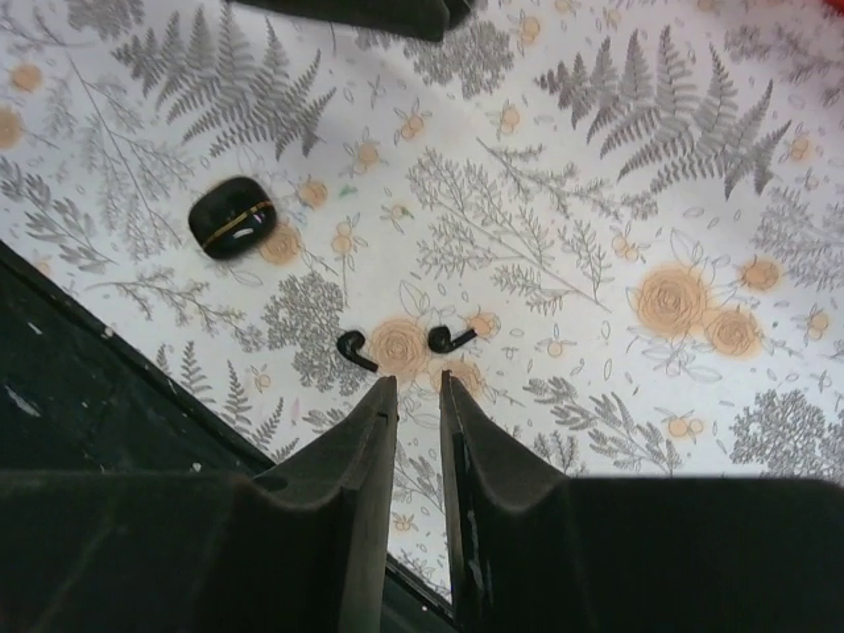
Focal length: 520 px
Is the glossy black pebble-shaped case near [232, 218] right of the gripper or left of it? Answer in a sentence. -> In this image, the glossy black pebble-shaped case sits on the gripper's left.
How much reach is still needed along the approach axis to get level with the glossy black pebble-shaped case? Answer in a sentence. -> Looking down the gripper's axis, the fingertips are behind the glossy black pebble-shaped case by 17.1 centimeters.
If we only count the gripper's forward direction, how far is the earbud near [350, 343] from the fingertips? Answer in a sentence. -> Depth-wise, along the approach, the earbud near [350, 343] lies in front of the fingers by 11.6 centimeters.
